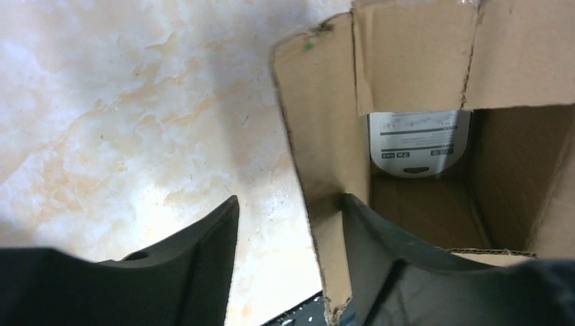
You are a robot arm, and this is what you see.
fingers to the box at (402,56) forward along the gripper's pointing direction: 3.2 cm
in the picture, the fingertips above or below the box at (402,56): below
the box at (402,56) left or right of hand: right
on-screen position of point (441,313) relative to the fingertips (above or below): below
